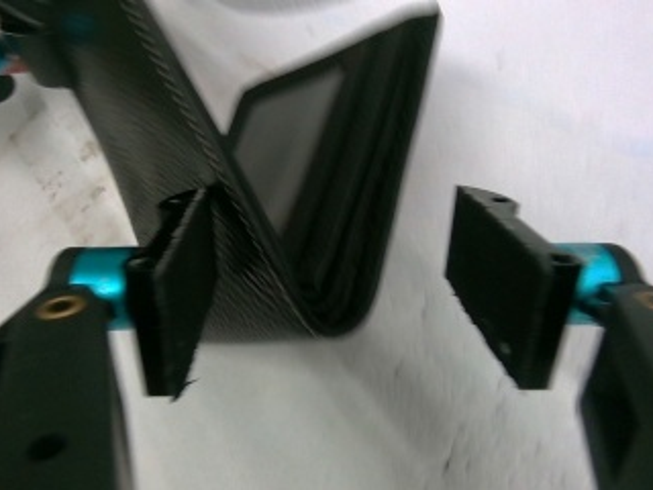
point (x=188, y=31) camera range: 23.8 centimeters
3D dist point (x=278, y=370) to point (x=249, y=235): 6.2 centimeters
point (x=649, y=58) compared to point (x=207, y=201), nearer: point (x=207, y=201)
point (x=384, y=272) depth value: 14.9 centimeters
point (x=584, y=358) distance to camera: 12.2 centimeters
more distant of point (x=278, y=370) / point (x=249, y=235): point (x=278, y=370)
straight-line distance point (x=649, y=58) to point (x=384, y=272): 11.0 centimeters
